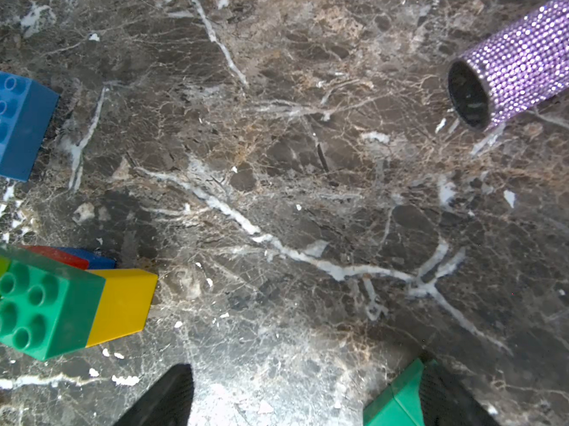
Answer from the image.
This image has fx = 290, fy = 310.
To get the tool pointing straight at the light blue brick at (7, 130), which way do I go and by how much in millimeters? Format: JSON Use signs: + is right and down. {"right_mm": -197, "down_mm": -47}
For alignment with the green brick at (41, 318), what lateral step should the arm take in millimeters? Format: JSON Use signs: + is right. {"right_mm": -109}
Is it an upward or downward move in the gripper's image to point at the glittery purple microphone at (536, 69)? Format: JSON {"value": "up"}
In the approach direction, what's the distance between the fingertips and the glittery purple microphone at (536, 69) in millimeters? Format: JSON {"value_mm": 75}
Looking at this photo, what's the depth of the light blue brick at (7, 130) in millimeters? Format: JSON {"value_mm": 192}
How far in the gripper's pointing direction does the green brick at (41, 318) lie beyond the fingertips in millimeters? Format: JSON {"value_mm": 26}
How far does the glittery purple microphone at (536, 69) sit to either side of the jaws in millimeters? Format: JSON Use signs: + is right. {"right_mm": 99}
